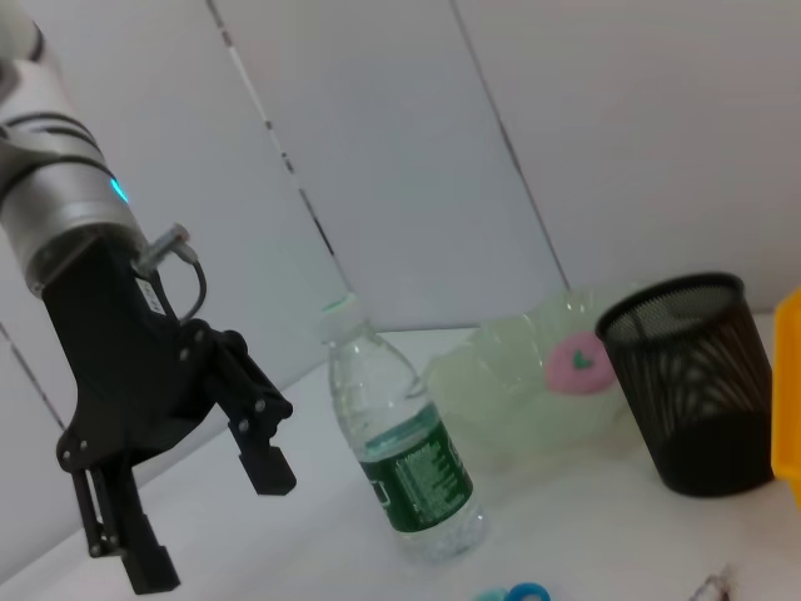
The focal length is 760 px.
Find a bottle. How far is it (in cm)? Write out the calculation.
Pixel: (401, 452)
Edges: (329, 306), (459, 552)
Size in pixels = √((459 - 329)² + (552 - 306)²) = 278 px
Real size ≈ 17.4 cm
Distance = focal length · real size / size in pixels = 760 · 17.4 / 278 = 47.6 cm
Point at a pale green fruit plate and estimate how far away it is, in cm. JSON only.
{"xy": [501, 390], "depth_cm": 65.4}
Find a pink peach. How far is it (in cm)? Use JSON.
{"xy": [578, 361], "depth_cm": 56.7}
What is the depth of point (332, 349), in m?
0.463
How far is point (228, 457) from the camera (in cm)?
85.9
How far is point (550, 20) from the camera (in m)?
0.618
